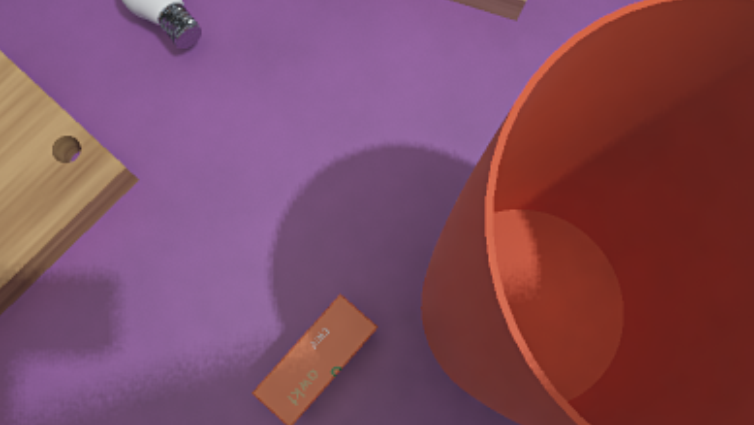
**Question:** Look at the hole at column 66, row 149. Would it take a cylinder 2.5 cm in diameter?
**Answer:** No

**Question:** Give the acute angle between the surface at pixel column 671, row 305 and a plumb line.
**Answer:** 4 deg

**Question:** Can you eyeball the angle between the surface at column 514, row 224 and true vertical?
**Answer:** 90 deg

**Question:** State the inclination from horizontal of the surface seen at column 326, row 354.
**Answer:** 0 deg

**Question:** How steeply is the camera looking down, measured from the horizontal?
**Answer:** 75 deg

